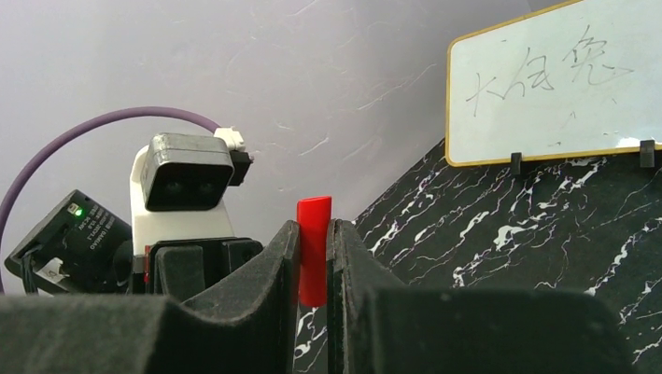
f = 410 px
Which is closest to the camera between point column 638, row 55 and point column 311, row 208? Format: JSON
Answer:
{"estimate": "point column 311, row 208"}
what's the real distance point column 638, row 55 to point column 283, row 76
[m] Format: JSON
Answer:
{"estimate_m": 0.469}
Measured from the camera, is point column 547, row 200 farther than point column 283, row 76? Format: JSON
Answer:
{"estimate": false}
